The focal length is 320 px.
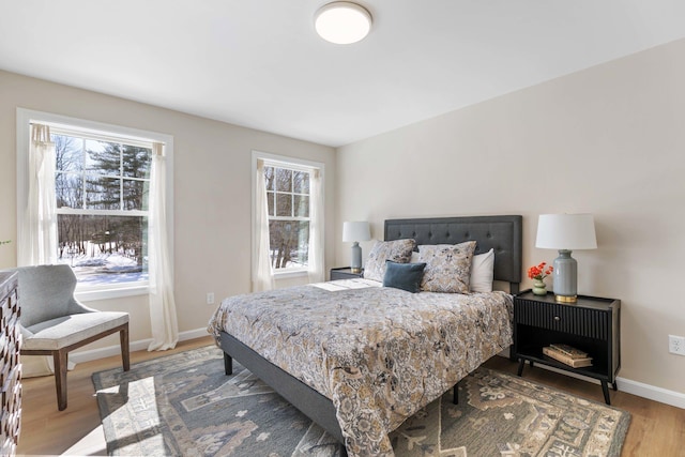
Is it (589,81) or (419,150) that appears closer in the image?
(589,81)

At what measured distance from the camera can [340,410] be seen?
57.3 inches

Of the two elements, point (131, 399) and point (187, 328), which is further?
point (187, 328)

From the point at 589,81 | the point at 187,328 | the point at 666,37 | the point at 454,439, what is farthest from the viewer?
the point at 187,328

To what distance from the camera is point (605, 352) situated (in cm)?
247

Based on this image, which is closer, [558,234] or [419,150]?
[558,234]

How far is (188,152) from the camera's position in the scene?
357 cm

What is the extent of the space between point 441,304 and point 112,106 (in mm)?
3495

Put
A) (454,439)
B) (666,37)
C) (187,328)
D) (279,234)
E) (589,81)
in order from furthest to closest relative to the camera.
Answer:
(279,234) > (187,328) > (589,81) > (666,37) > (454,439)

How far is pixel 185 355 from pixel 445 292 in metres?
2.49

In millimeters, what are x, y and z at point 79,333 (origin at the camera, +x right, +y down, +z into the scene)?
(-1890, 754, 2309)

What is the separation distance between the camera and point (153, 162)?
10.9 feet

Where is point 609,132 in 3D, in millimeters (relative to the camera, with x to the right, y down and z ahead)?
(2059, -743, 2475)

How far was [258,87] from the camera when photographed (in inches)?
114

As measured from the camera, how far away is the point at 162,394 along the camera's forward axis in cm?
233

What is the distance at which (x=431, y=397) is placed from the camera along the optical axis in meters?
1.85

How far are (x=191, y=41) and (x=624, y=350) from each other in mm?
3860

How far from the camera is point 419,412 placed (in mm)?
2100

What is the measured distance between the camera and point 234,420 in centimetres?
203

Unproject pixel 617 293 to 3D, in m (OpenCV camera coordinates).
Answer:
(2.09, 0.50, 2.45)

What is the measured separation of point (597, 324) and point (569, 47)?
1.95m

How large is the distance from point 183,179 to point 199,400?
2288mm

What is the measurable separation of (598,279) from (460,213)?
1.30 metres
